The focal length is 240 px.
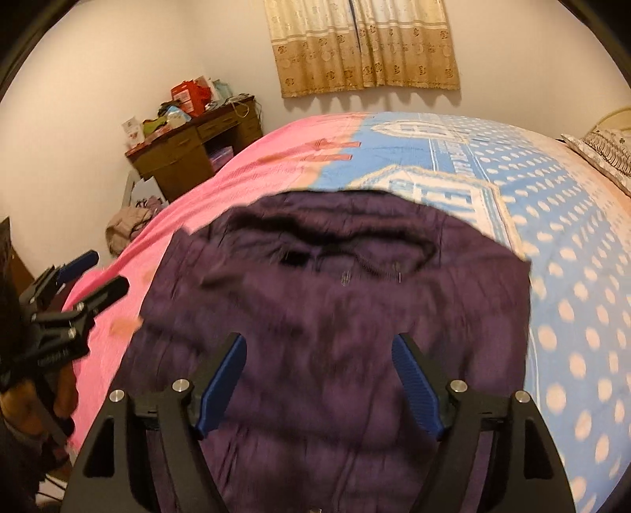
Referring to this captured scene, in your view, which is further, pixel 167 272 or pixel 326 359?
pixel 167 272

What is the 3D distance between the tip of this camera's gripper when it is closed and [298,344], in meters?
0.078

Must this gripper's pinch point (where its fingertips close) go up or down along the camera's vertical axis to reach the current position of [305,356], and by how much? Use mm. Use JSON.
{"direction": "down", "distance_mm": 34}

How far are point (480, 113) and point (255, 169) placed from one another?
1883mm

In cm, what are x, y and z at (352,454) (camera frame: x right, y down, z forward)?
(2.5, 13.2, 13.9)

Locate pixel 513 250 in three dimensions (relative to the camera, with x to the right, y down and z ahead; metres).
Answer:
(0.276, -0.030, 0.263)

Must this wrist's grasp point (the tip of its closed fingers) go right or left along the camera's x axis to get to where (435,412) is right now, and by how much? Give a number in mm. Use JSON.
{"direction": "right", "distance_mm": 36}

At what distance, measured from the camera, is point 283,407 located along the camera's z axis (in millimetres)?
165

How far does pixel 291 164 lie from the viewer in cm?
57.5

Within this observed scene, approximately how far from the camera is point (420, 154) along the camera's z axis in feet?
1.747

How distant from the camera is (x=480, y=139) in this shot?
0.610 metres

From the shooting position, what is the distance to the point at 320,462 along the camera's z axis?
141 mm

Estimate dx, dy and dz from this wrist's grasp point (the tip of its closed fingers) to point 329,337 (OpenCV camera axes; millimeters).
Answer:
(8, 20, 74)

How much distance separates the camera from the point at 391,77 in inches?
52.48

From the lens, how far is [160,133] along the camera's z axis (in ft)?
3.639

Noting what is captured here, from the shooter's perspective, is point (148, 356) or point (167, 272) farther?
point (167, 272)

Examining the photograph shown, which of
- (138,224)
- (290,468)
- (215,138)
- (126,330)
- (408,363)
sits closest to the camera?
(408,363)

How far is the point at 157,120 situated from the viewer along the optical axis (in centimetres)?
124.5

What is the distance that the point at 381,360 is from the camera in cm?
18.1

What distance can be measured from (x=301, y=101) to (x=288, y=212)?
2.003 meters

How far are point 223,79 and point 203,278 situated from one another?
2469mm

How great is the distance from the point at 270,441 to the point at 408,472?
108mm

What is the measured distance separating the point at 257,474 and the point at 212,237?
30.7cm

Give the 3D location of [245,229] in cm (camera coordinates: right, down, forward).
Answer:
(-10.6, -6.2, 34.4)

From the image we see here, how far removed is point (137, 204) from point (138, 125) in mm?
622

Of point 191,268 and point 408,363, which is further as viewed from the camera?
point 191,268

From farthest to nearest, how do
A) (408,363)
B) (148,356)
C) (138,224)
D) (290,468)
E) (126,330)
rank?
1. (138,224)
2. (126,330)
3. (148,356)
4. (290,468)
5. (408,363)
